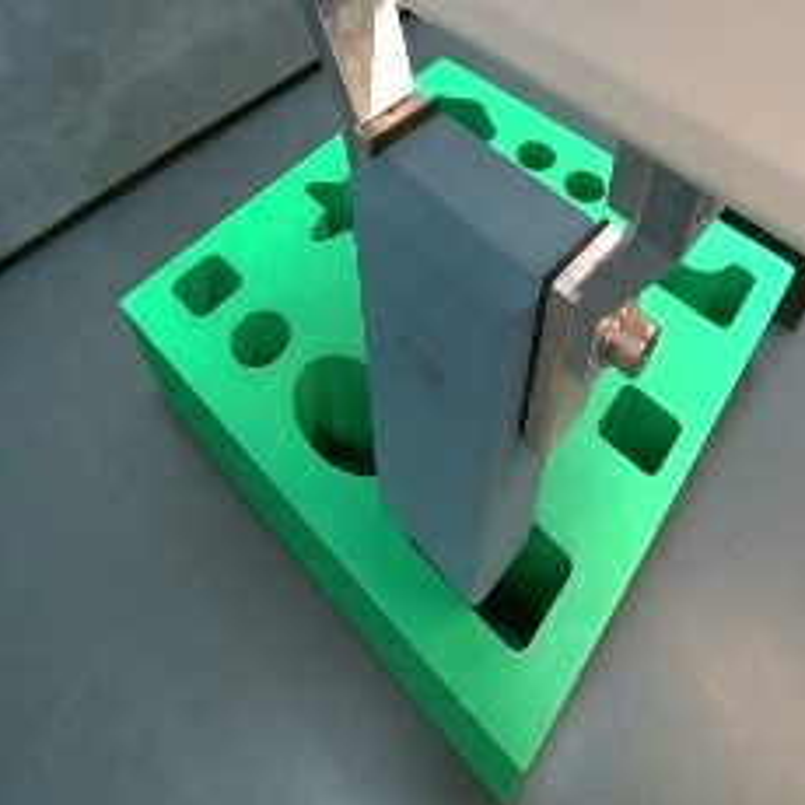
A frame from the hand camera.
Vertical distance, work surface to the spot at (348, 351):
1.9 in.
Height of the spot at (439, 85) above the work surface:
2.0 in.
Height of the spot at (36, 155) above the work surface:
1.2 in.
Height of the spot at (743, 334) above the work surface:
1.9 in.
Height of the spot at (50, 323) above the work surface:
0.0 in.
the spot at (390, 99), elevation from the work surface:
6.0 in.
